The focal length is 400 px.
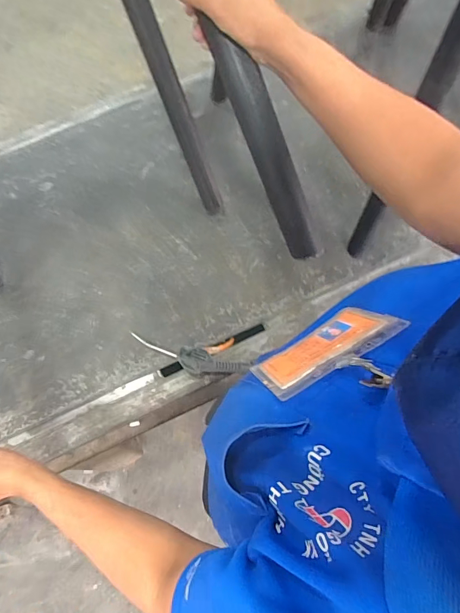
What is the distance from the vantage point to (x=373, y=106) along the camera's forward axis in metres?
0.400

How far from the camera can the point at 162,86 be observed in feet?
2.266

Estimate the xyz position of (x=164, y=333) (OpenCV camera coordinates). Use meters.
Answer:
(-0.125, 0.054, 0.732)

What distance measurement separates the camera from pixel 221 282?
2.551 ft

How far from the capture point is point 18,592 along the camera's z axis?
1117 mm

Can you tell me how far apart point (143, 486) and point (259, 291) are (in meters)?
0.887

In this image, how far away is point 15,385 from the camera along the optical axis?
68.6cm

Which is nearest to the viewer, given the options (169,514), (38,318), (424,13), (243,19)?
(243,19)

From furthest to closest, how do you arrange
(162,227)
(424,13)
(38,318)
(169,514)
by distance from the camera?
(169,514) > (424,13) > (162,227) > (38,318)

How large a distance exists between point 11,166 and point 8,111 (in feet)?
4.457

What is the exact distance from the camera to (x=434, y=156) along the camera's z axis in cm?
38.9

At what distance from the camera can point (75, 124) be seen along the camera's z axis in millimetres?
921

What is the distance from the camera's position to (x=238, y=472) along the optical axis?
0.266m

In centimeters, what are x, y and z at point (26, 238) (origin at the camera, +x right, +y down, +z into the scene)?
(-42.2, -13.7, 80.6)

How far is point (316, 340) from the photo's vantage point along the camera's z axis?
329 millimetres

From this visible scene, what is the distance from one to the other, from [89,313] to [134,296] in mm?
92

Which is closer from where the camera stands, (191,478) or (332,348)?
(332,348)

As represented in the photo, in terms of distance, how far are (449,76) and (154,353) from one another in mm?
574

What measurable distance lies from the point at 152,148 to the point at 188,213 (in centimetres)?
17.9

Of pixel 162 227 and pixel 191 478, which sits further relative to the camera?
pixel 191 478

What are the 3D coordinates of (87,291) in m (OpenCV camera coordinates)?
(-0.281, -0.025, 0.761)

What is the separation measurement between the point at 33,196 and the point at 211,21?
600mm

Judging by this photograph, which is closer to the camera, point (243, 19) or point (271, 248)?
point (243, 19)
